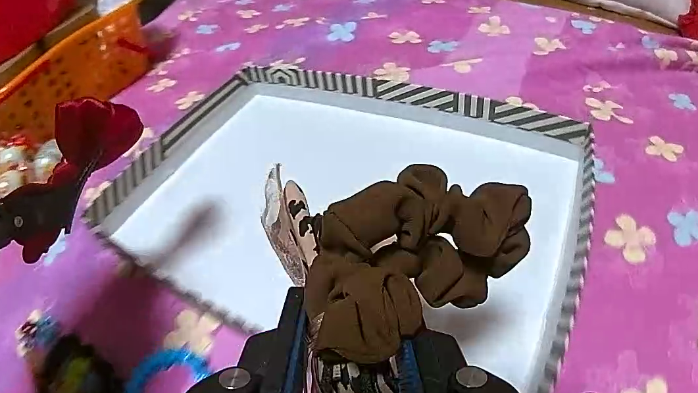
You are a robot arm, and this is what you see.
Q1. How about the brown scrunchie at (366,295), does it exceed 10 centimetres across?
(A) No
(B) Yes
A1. (A) No

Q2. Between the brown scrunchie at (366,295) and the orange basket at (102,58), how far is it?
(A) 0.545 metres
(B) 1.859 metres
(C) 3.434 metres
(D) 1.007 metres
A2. (A) 0.545 metres

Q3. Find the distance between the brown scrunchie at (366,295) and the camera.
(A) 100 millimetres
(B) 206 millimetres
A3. (A) 100 millimetres

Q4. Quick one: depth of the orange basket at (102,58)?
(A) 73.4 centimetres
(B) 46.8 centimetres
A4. (B) 46.8 centimetres

